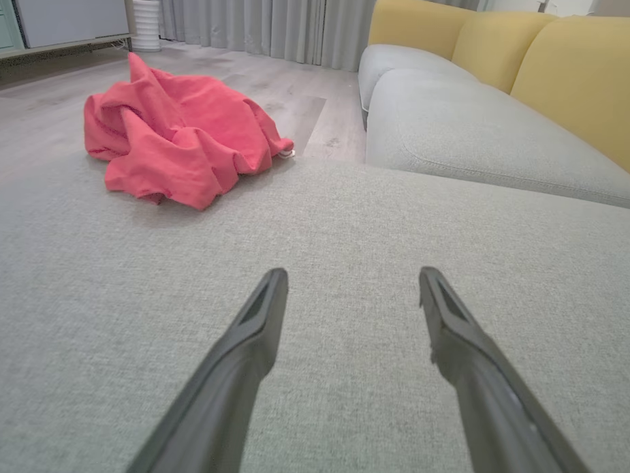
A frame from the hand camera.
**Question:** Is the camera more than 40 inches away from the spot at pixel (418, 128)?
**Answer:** No

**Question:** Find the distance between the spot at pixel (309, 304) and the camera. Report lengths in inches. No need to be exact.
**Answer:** Around 8 inches

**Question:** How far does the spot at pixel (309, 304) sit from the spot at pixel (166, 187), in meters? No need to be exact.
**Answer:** Around 0.15 meters

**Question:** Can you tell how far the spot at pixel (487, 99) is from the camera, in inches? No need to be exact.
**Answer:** Around 39 inches

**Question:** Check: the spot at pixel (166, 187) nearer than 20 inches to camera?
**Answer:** Yes

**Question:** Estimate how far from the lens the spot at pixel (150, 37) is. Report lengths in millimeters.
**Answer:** Around 2821 millimeters

